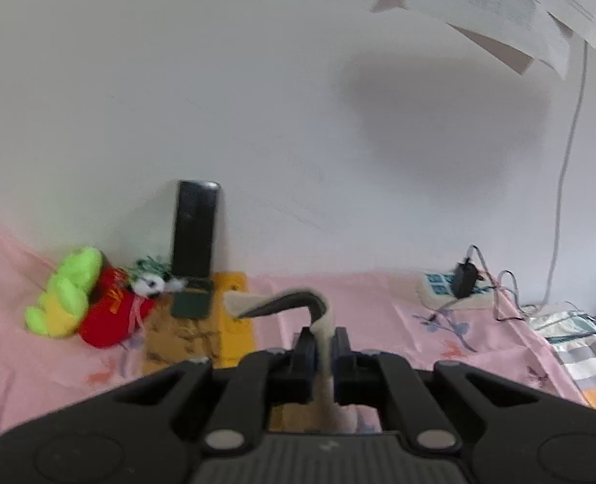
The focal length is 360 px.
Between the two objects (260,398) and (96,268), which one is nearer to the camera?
(260,398)

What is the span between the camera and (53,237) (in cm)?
59.9

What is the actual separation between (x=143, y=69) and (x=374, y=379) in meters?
0.59

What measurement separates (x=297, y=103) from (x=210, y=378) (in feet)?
1.86

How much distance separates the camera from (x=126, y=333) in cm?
53.8

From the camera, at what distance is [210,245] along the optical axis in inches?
23.99

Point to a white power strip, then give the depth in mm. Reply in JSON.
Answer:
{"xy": [435, 291], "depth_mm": 698}

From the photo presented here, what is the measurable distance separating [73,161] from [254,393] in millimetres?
642

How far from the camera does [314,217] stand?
0.69 meters

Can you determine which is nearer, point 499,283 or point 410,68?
point 410,68

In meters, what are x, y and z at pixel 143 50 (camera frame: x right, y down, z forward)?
(-0.259, -0.312, 0.491)

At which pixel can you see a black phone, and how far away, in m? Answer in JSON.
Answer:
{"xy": [195, 227], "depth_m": 0.606}

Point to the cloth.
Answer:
(315, 312)

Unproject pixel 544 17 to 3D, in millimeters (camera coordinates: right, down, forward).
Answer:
(287, -276, 292)

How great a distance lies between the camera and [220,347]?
0.55 metres

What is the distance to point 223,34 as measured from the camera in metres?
0.51

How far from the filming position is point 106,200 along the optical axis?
1.953ft

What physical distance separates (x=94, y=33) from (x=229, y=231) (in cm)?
44.9

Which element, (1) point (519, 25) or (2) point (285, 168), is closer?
(1) point (519, 25)

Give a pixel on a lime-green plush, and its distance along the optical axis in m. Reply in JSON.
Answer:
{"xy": [65, 291], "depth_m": 0.475}

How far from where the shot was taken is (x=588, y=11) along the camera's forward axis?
0.957 ft

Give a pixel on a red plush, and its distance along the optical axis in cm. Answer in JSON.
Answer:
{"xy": [110, 316], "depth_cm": 52.6}
